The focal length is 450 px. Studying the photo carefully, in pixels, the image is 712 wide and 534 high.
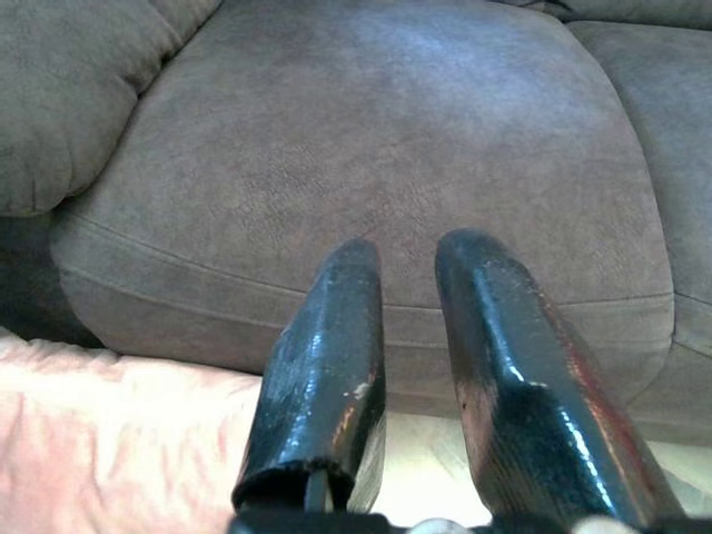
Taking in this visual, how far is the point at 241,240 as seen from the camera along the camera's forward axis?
33.2cm

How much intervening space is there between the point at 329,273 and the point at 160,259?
292 millimetres

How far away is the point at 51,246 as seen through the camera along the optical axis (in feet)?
1.090

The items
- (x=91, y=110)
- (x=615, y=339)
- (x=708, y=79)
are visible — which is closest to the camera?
(x=91, y=110)

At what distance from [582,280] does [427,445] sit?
40.6cm

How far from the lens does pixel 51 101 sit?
285 millimetres

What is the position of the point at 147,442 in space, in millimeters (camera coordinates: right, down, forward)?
(-167, 151, 355)

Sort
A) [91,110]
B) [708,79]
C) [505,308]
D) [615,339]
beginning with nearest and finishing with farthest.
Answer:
[505,308], [91,110], [615,339], [708,79]

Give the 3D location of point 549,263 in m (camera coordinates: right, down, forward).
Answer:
(0.154, 0.006, 0.353)

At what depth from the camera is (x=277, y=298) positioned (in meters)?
0.344

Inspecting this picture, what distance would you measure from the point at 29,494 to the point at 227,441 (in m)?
0.173

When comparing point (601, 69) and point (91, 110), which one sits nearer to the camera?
point (91, 110)

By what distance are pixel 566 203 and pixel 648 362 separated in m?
0.157

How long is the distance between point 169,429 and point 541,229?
0.340 meters

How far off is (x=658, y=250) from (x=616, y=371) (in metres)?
0.109

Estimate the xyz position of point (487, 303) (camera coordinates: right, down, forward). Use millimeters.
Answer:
(19, 7, 65)

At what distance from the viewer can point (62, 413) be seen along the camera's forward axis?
357 millimetres

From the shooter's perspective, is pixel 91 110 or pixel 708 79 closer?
pixel 91 110

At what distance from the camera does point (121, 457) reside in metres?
0.354

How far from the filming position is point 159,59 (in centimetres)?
39.8

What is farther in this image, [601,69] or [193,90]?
[601,69]

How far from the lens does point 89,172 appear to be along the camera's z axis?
12.53 inches

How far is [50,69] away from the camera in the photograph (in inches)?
11.34
